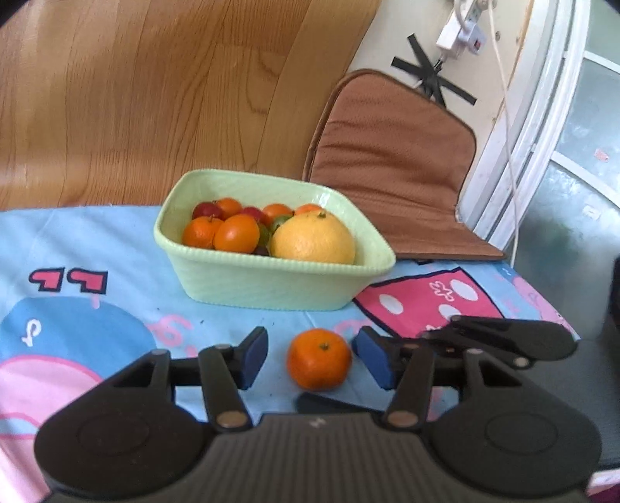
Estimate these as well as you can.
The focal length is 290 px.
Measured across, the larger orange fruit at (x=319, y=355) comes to 3.7 centimetres.
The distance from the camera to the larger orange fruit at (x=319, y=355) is 15.5 centimetres.
